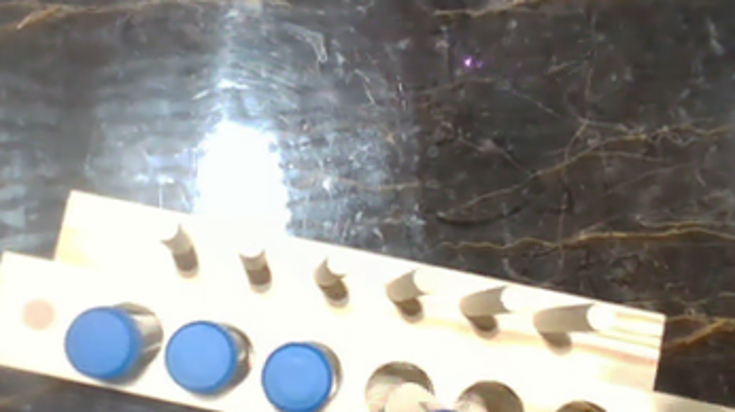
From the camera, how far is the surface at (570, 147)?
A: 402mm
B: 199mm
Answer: A
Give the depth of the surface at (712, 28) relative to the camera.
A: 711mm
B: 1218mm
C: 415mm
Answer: C
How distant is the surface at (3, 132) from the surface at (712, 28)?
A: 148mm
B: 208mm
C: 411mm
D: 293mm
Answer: D
